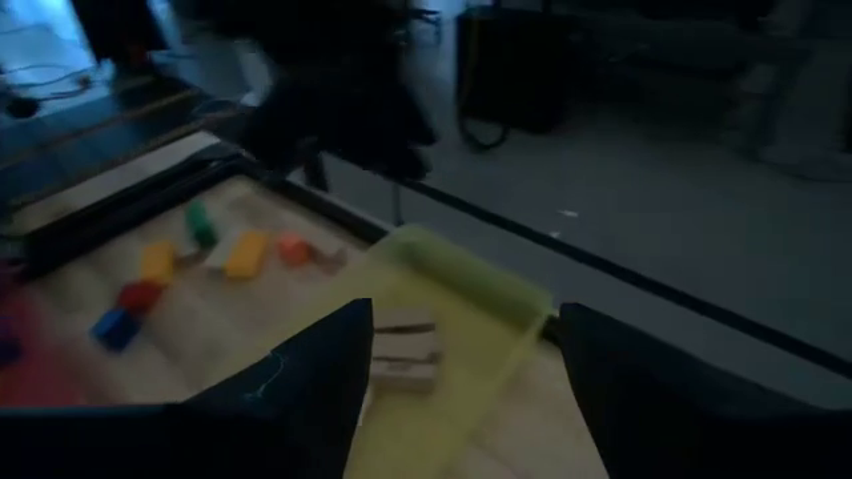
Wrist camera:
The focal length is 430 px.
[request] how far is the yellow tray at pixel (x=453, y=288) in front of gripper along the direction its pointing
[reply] Looks like 343 millimetres.
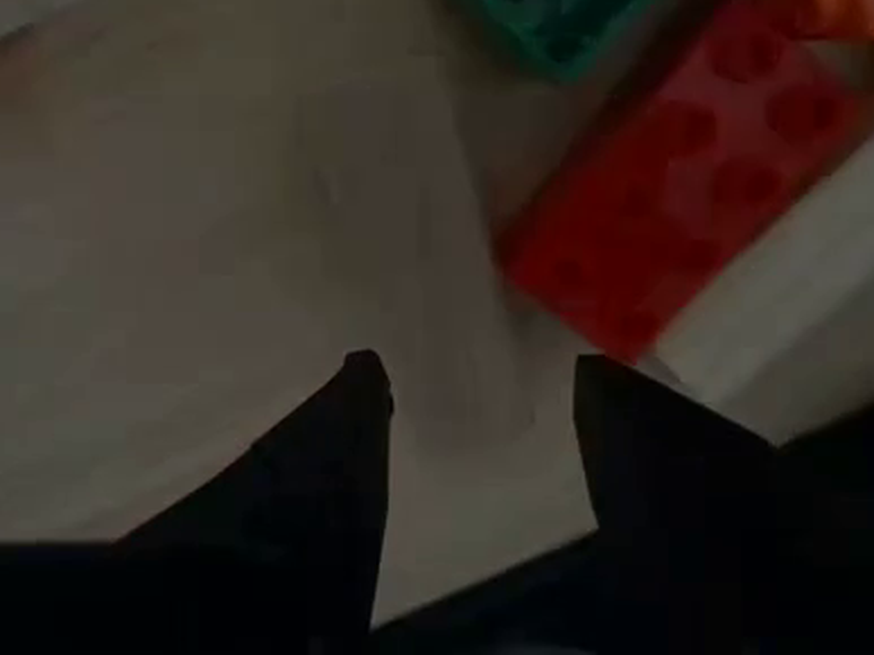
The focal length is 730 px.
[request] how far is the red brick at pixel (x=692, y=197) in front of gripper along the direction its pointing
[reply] Looks like 30 millimetres.
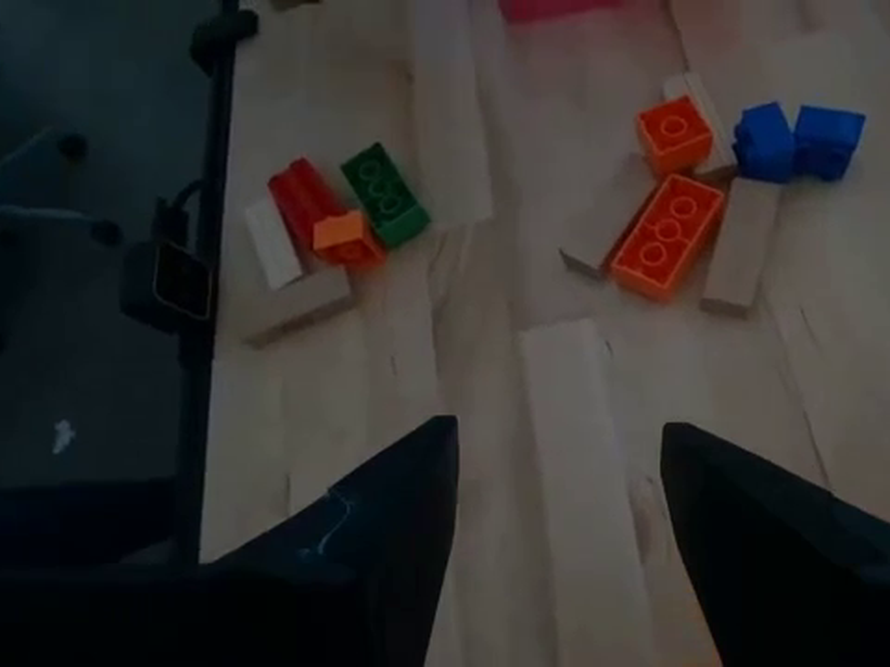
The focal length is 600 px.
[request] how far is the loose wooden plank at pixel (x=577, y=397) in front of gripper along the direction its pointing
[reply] Looks like 192 millimetres.
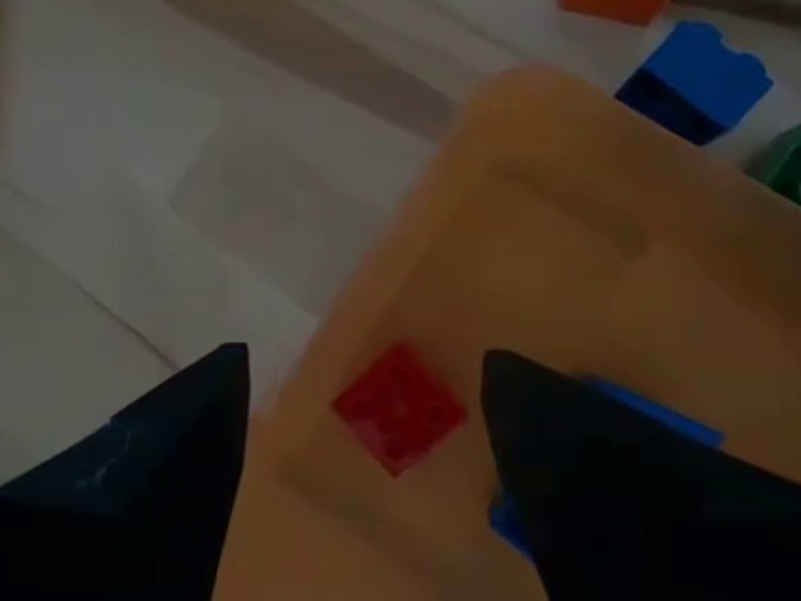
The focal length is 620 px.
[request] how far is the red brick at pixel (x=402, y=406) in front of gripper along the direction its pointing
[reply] Looks like 78 millimetres.
